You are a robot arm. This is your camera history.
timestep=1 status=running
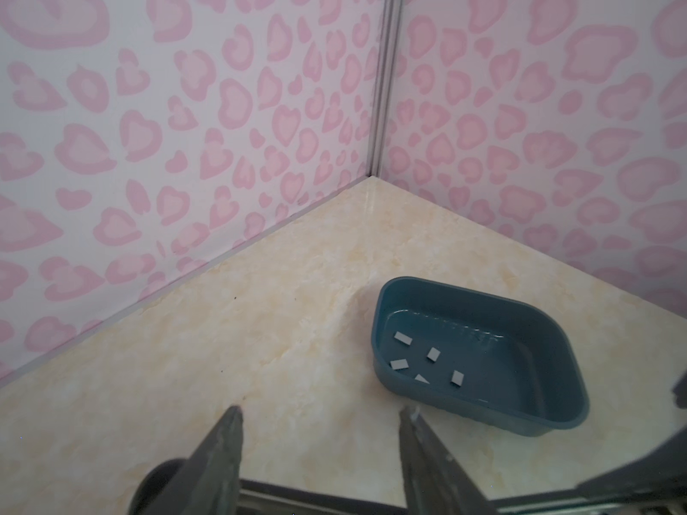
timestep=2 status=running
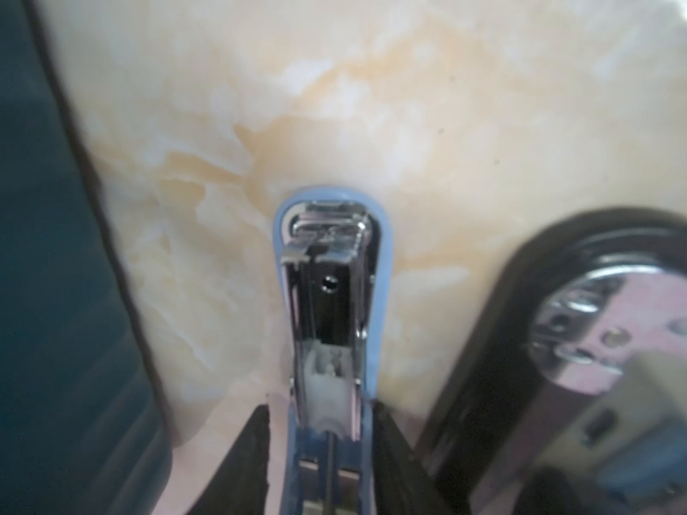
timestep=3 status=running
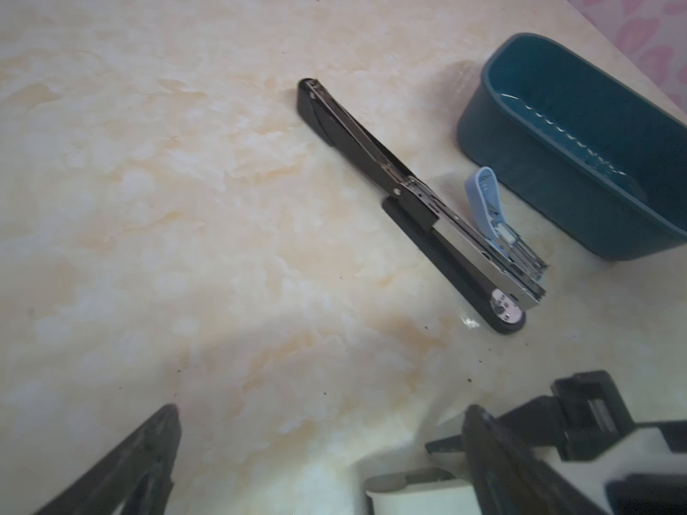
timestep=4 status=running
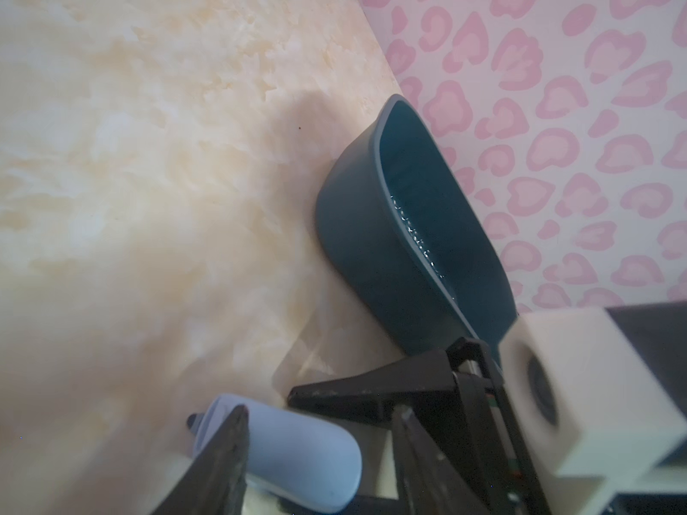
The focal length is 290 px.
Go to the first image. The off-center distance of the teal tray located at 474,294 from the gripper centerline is 23.6 cm to the right.
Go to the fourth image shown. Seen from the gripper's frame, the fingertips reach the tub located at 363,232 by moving 3.0 cm to the right, 2.0 cm up and 10.5 cm forward.
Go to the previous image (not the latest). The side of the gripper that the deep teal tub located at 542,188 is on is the right.
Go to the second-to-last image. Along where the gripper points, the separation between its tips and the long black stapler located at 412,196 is 18.1 cm.
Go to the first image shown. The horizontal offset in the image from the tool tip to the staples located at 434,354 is 17.2 cm to the right.
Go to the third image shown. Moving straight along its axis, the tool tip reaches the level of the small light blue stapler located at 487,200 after 19.8 cm.
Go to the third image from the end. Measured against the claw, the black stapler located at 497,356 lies right.
